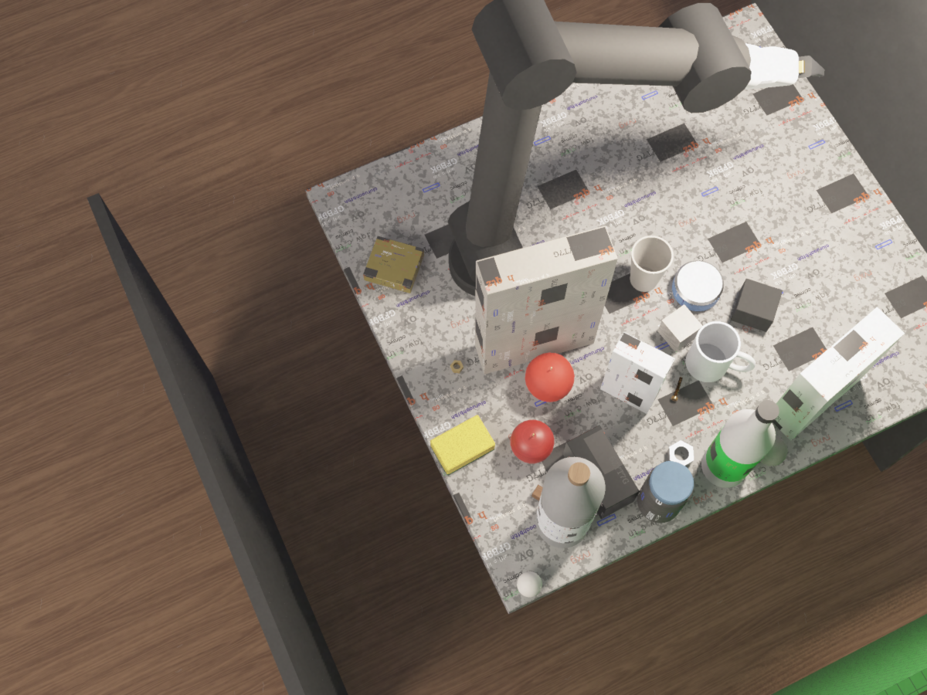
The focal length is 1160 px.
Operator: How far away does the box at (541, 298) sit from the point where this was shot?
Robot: around 1.72 metres
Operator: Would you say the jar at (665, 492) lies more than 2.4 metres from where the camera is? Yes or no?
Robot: no
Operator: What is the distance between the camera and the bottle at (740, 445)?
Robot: around 1.71 metres
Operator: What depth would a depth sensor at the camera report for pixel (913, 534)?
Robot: around 2.53 metres
